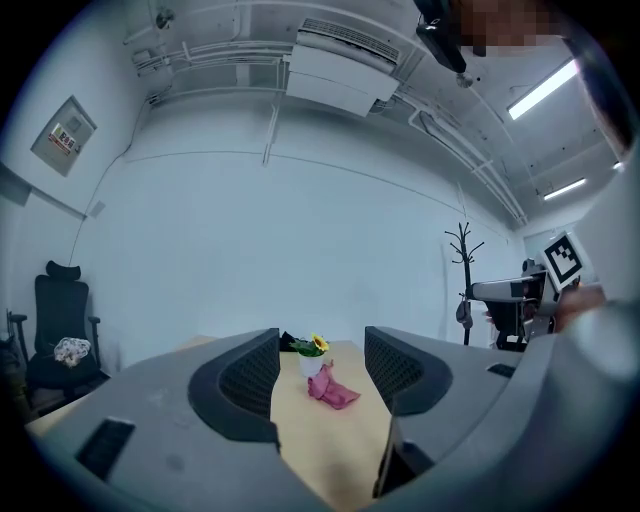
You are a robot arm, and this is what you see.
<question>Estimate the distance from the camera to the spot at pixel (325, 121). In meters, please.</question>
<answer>About 1.322 m.</answer>
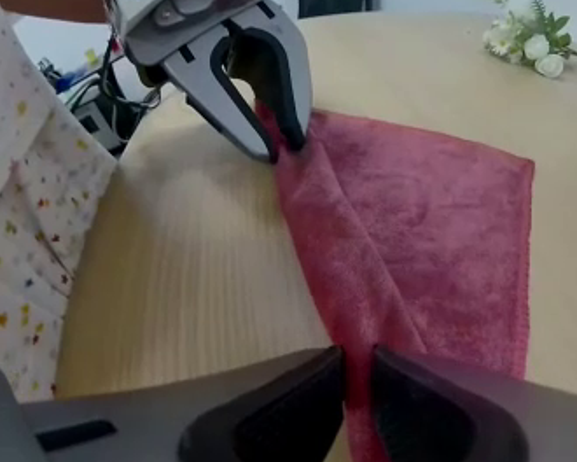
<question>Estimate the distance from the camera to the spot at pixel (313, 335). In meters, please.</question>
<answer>About 0.126 m.</answer>
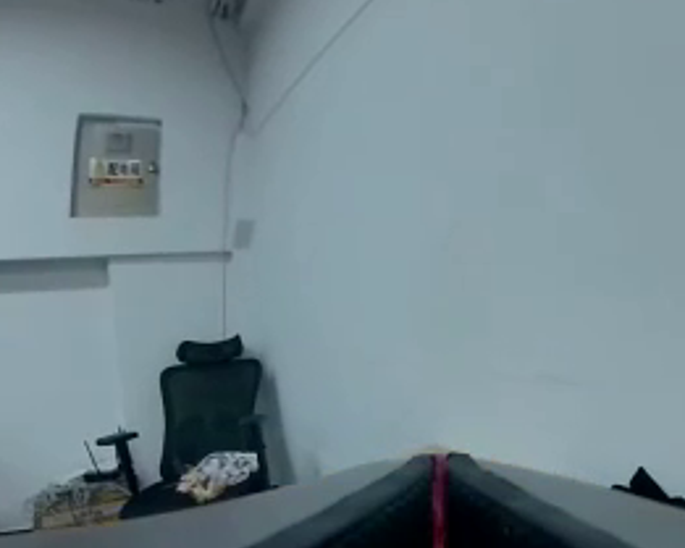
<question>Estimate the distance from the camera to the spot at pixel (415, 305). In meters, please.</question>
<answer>About 1.029 m.</answer>
